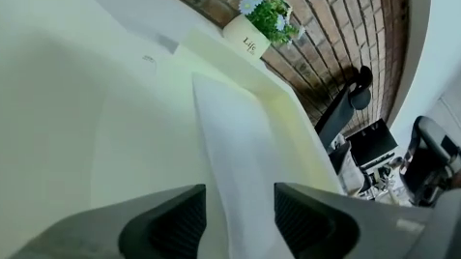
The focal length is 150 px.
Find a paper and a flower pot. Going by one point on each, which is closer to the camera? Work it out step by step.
Paper: pixel (242, 149), depth ≈ 16.5 cm
Flower pot: pixel (240, 32), depth ≈ 32.3 cm
Depths: 16.5 < 32.3
Closer: paper
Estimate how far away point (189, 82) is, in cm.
16.8
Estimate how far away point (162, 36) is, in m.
0.181
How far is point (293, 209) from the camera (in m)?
0.068
